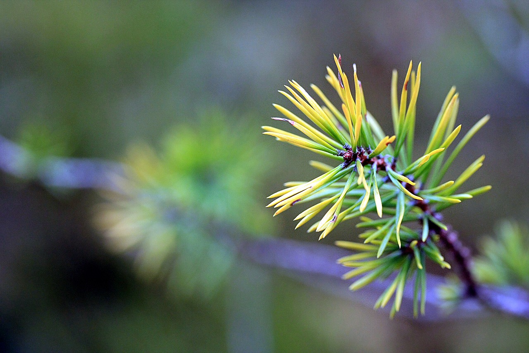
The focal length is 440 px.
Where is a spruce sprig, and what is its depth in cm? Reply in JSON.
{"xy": [377, 178], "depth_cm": 14.6}
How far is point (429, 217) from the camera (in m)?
0.14
